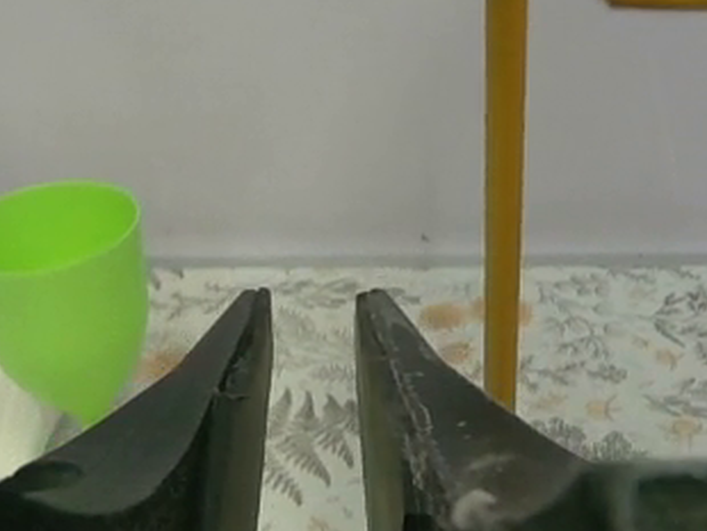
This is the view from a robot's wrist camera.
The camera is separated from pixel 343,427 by 20.5 in.
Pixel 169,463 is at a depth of 3.1 in.
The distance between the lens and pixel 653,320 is 23.6 in.
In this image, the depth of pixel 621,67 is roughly 24.1 in.
